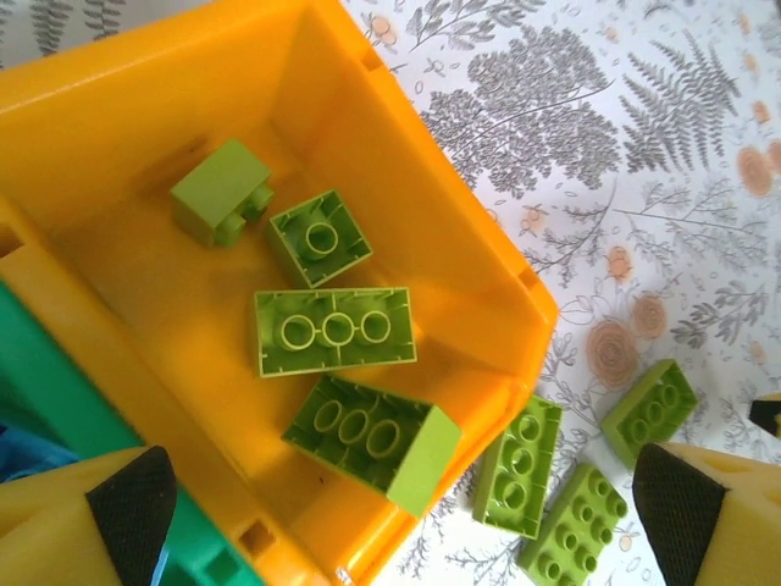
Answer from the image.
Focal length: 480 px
Gripper needs to face the orange bin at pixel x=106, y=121. What's the shift across and up/down? [centimeters] Reply in plain English.
Just 8.4 centimeters to the left and 5.7 centimeters up.
How far in the gripper's pointing direction does the orange bin lie beyond the fingertips? [centimeters] Reply in plain English.
Roughly 7.3 centimeters.
